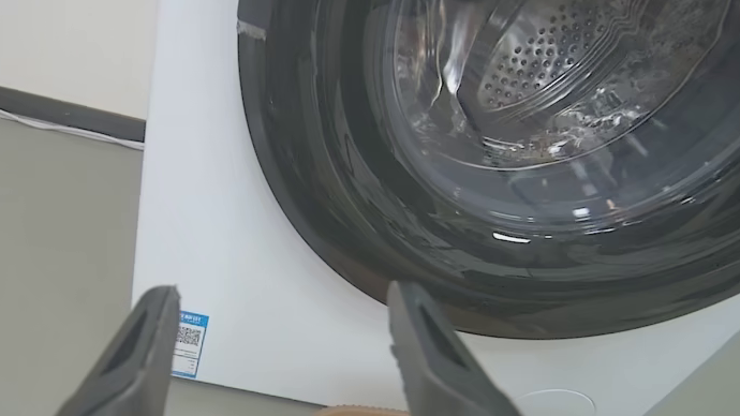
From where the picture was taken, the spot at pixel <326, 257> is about 45 cm away.
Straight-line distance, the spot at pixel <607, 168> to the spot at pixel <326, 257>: 24 cm.
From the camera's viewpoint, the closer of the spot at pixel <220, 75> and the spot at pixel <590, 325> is the spot at pixel <220, 75>.
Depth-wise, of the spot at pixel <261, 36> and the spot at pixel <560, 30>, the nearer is the spot at pixel <261, 36>.
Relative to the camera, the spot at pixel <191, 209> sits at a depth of 44 cm.
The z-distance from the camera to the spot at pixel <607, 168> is 46 cm.
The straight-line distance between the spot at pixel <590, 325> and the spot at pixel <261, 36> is 37 cm.
